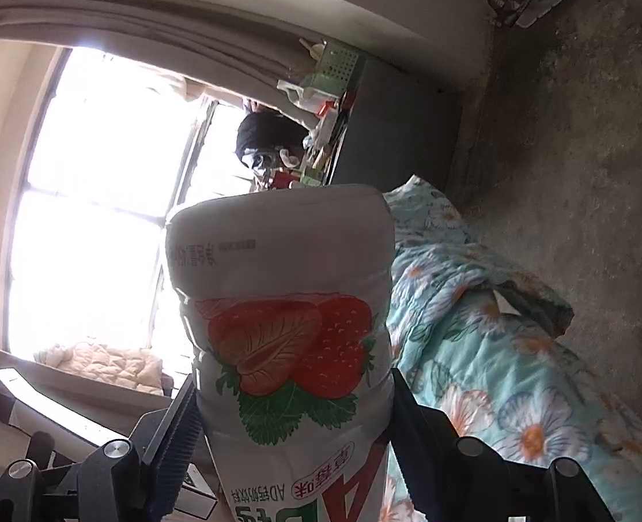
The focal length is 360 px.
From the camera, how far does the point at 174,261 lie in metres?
0.082

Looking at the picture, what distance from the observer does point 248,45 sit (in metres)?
1.228

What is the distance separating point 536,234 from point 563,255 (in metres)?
0.108

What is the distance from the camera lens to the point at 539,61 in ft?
2.639

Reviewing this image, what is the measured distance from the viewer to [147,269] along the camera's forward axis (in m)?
2.447

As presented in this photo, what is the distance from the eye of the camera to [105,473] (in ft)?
0.187

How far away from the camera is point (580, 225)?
2.076 feet

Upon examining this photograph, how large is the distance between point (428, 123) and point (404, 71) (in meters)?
0.263

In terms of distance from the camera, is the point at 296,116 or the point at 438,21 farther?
the point at 296,116

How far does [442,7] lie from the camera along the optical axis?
100.0 centimetres

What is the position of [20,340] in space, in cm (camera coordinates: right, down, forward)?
(-263.9, 63.9, 224.1)

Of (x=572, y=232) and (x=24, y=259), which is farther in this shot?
(x=24, y=259)

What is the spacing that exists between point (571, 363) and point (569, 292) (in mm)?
553

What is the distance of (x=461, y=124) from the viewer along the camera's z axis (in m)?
1.188

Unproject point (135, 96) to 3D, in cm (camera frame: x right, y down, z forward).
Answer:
(-137.9, -130.1, 225.1)

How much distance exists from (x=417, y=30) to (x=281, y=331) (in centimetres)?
127.6

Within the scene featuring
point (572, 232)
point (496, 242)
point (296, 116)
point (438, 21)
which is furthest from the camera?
point (296, 116)

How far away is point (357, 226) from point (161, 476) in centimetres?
7.5

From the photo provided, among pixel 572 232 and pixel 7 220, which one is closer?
pixel 572 232

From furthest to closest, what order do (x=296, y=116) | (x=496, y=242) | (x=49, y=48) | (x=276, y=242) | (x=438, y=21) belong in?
(x=49, y=48) > (x=296, y=116) > (x=438, y=21) > (x=496, y=242) > (x=276, y=242)

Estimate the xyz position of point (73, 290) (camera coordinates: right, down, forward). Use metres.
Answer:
(-1.959, 0.201, 2.322)

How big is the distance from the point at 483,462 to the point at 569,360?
200 mm

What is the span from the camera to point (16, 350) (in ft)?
7.343
